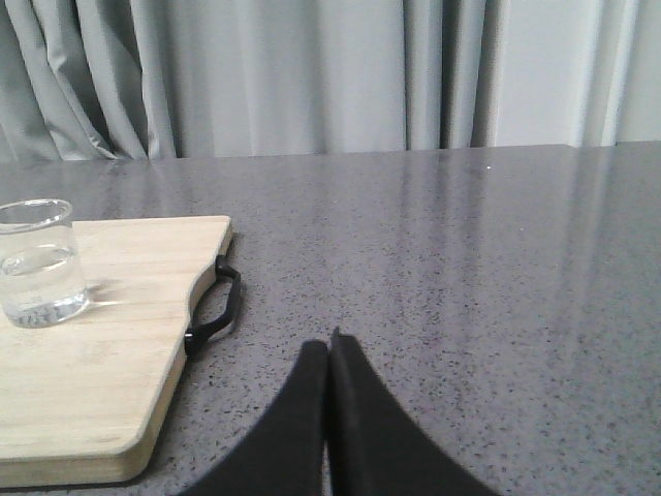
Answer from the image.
If I wanted my jaws lined up with the black handle at <218, 311>, how far would I slide sideways?
a) left 7.4 centimeters
b) right 7.4 centimeters
a
how far ahead along the gripper direction is the black handle at <218, 311>
a) 19.7 centimeters
b) 57.0 centimeters
c) 33.5 centimeters
a
